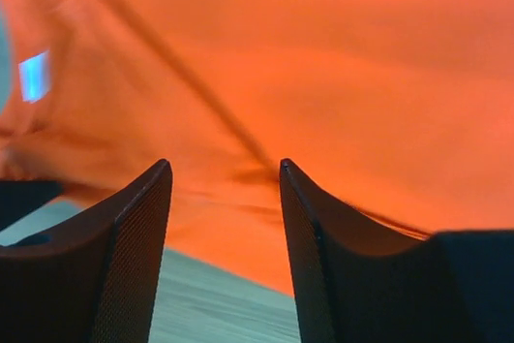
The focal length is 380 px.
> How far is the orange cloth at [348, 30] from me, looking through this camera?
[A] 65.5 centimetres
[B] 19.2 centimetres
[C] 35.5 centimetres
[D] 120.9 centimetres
B
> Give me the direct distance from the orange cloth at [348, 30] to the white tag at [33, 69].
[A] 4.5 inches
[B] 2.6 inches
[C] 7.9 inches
C
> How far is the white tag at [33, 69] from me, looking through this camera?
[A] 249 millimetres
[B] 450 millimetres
A
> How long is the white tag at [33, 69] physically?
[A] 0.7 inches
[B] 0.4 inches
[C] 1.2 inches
C
